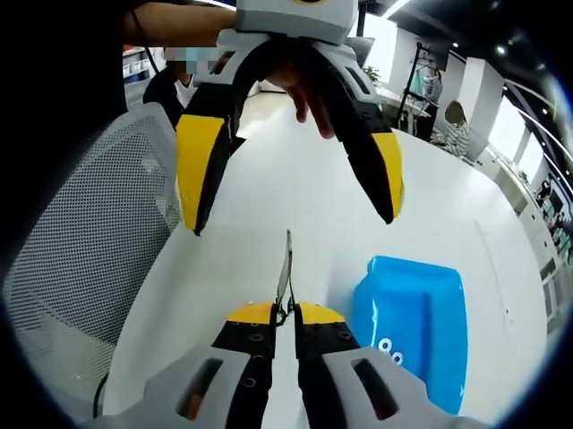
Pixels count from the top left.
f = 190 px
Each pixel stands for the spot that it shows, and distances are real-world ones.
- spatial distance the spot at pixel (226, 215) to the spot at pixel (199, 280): 92 mm
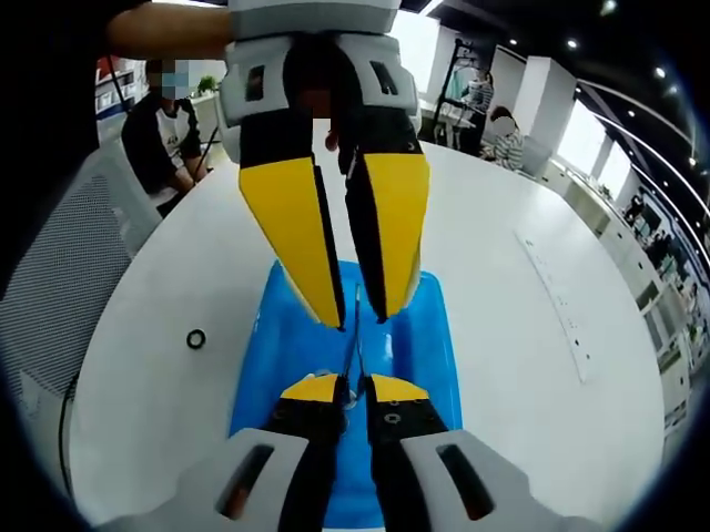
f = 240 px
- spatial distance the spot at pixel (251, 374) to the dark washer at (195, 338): 90 mm
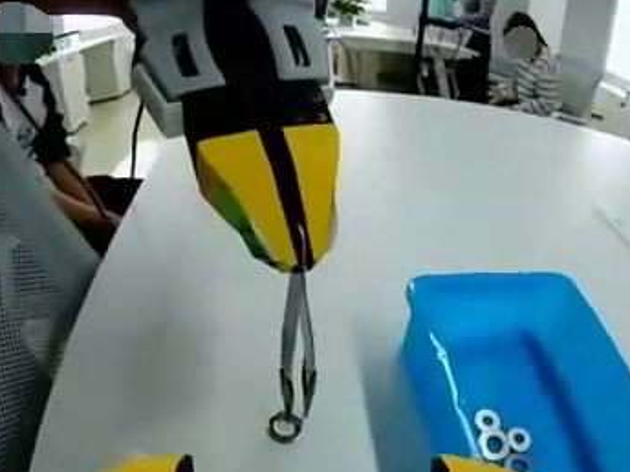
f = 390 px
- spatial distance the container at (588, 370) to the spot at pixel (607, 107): 3325 mm
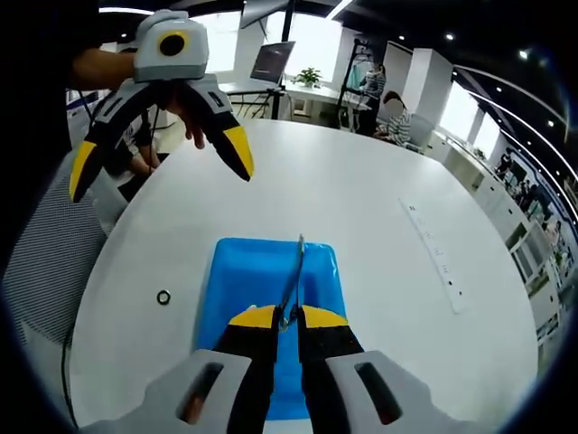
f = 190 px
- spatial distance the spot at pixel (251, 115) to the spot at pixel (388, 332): 3465 mm
